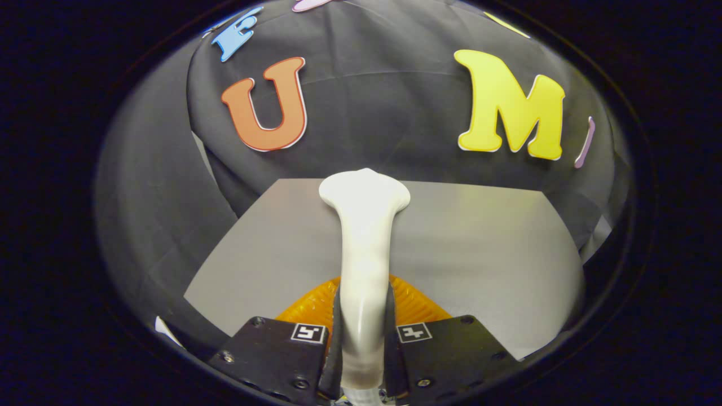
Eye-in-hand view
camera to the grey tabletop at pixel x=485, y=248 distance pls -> Measured from the camera, the grey tabletop at pixel x=485, y=248 is 13.4 cm away.
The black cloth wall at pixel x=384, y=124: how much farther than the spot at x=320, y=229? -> Along the depth axis, the black cloth wall at pixel x=384, y=124 lies beyond the spot at x=320, y=229 by 16.2 cm.
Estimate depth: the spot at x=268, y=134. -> The spot at x=268, y=134 has a depth from the camera of 37.0 cm.
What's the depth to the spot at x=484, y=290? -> The depth of the spot at x=484, y=290 is 10.3 cm.
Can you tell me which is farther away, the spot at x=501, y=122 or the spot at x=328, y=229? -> Between the spot at x=501, y=122 and the spot at x=328, y=229, the one lying at greater depth is the spot at x=501, y=122.
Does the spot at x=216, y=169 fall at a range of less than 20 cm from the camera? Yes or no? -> no
